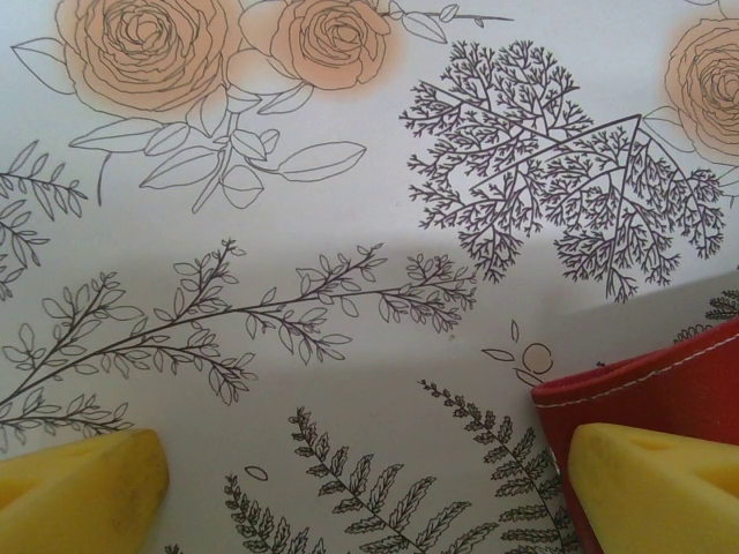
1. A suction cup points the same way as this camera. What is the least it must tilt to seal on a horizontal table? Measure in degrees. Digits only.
8
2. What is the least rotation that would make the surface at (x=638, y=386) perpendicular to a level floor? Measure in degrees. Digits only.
72
